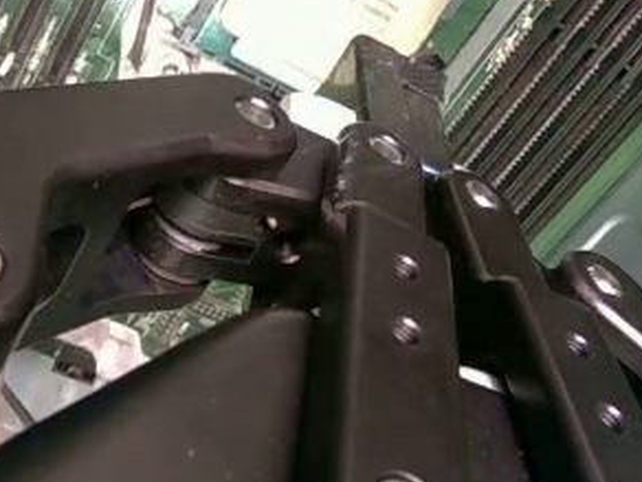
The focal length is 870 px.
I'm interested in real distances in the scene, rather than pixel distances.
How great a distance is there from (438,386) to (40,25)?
0.149 meters

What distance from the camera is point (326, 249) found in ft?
0.334

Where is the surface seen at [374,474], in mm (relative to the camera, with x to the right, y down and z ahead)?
(4, 17, 67)

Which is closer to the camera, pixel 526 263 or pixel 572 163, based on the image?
pixel 526 263

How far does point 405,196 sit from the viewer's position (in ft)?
0.388

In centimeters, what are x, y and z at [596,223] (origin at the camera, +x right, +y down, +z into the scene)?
(7.2, -0.5, 22.9)

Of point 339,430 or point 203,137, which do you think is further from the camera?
point 203,137

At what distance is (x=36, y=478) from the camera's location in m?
0.061

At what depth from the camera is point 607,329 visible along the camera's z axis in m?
0.115

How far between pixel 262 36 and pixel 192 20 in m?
0.017

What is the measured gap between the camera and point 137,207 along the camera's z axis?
109 millimetres

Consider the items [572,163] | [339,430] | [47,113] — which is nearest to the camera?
[339,430]

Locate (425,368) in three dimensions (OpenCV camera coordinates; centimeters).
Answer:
(1.0, 1.2, 8.2)

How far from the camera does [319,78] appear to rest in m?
0.197

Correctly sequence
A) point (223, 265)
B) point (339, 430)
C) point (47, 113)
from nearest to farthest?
1. point (339, 430)
2. point (47, 113)
3. point (223, 265)

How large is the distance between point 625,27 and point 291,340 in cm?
14.5

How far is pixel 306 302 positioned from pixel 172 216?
2.0cm

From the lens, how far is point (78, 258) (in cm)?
9.8

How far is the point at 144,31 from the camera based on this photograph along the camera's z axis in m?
0.195

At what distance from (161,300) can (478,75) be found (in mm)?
121

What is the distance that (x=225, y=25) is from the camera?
18.9 cm

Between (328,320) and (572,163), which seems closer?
(328,320)

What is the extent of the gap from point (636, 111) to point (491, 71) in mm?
38
